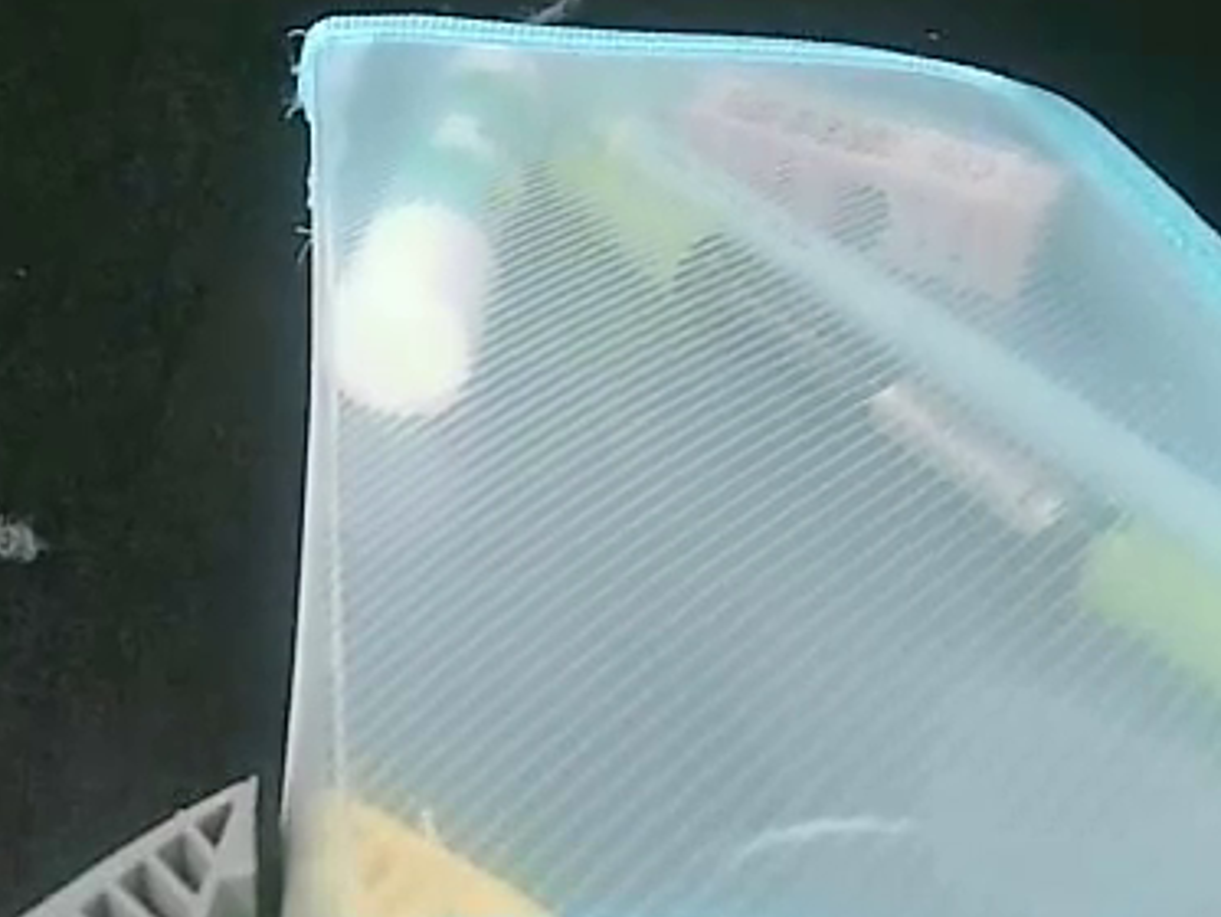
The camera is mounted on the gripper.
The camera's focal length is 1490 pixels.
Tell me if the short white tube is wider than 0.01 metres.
Yes.
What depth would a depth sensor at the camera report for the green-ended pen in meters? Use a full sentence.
In camera coordinates, the green-ended pen has a depth of 0.221 metres.
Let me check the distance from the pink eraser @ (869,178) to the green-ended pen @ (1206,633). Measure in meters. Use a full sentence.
From the pink eraser to the green-ended pen it is 0.091 metres.
